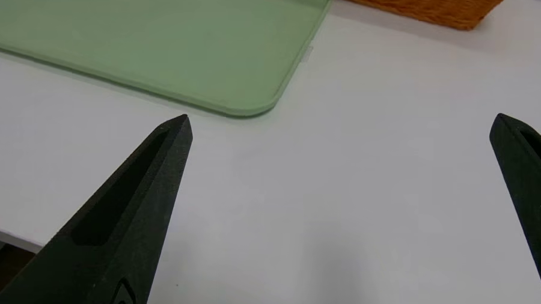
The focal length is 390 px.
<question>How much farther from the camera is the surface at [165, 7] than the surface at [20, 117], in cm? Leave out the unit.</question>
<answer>12.6</answer>
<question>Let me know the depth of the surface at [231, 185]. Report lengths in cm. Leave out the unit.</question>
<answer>28.4</answer>
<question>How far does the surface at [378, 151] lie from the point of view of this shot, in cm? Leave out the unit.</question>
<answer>31.6</answer>
